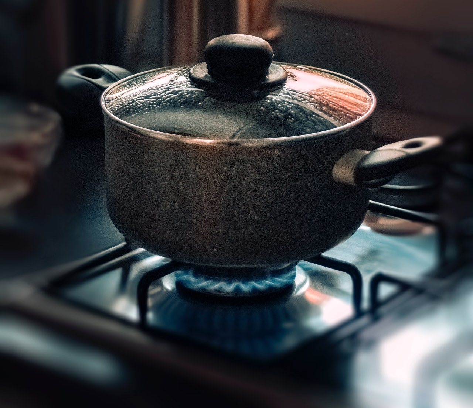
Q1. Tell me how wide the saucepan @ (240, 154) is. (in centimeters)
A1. 17 centimeters

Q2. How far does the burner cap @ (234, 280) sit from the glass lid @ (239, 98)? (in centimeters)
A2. 15 centimeters

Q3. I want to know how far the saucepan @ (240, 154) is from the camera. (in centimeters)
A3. 67 centimeters

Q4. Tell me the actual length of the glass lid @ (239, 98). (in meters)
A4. 0.21 meters

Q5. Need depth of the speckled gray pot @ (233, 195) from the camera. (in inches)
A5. 27 inches

